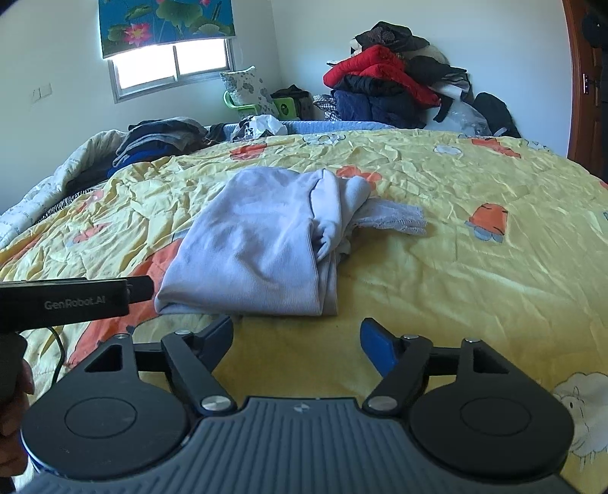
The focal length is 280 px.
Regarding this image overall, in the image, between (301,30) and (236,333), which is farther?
(301,30)

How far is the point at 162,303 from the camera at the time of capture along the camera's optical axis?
21.2 cm

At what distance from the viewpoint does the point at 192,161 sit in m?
0.655

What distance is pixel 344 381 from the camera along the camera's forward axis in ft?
0.481

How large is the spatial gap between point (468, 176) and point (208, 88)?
2.406m

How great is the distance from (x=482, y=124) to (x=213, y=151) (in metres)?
1.480

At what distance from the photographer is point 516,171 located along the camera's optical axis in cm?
38.2

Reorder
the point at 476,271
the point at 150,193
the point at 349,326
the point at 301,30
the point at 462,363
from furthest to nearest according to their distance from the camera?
1. the point at 301,30
2. the point at 150,193
3. the point at 476,271
4. the point at 349,326
5. the point at 462,363

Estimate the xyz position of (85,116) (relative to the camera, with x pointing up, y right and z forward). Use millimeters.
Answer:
(999, -1553, 1429)

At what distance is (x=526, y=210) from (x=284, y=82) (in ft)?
9.633

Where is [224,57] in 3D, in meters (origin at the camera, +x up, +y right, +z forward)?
(1.815, -0.694, 2.088)

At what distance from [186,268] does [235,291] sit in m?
0.060

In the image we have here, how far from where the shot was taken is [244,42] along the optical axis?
83.82 inches

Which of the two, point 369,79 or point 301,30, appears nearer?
point 369,79

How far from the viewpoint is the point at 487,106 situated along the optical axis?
1375mm

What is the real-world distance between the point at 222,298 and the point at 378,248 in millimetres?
141

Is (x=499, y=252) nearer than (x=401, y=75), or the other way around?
(x=499, y=252)

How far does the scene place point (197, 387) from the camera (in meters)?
0.061

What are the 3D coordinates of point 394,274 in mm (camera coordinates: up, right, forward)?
(-16, 76, 218)

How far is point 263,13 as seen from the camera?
210.6cm

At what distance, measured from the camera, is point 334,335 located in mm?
175

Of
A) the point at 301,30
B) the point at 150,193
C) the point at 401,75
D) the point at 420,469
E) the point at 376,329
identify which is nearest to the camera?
the point at 420,469

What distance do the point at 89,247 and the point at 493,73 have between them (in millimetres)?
2264
